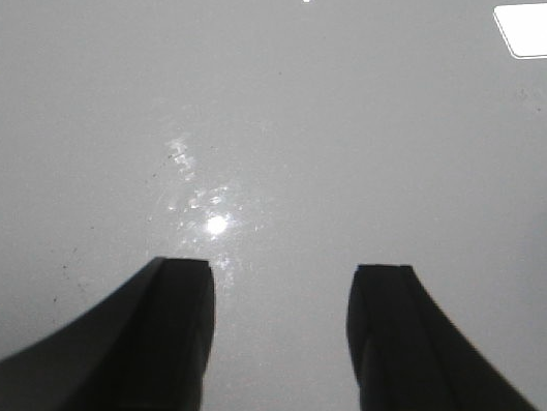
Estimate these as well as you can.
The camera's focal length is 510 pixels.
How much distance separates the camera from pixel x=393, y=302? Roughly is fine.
I'd estimate 99 millimeters.
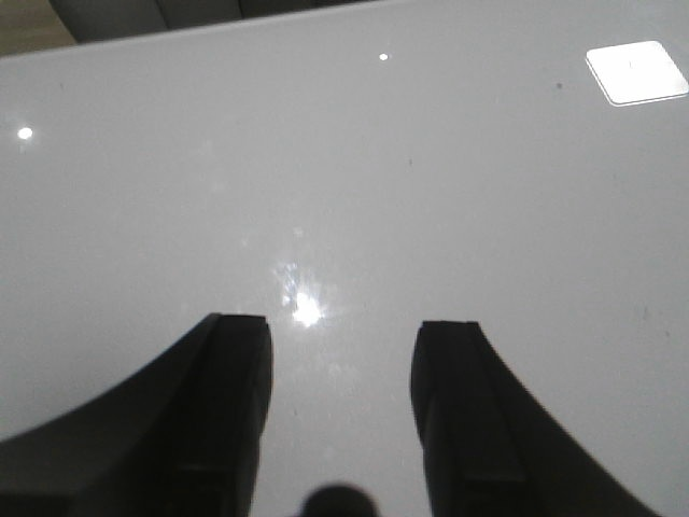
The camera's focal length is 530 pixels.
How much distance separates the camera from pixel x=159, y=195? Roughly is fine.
I'd estimate 452 millimeters.
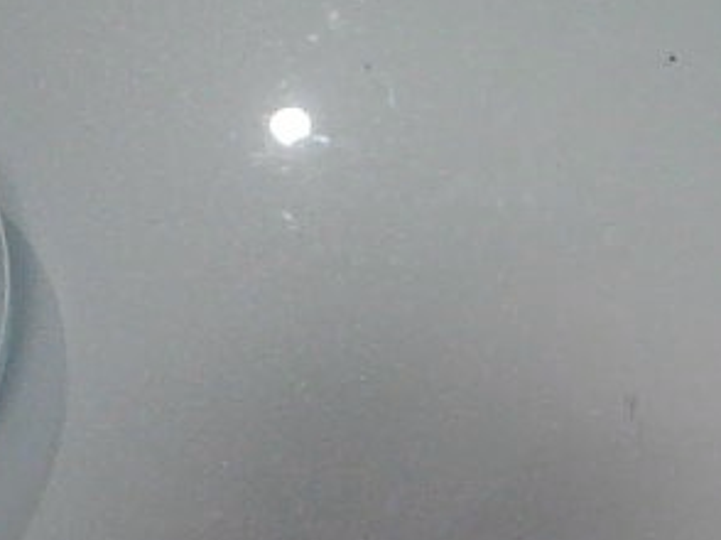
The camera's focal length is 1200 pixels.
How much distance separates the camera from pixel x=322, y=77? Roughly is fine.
I'd estimate 402 millimeters.
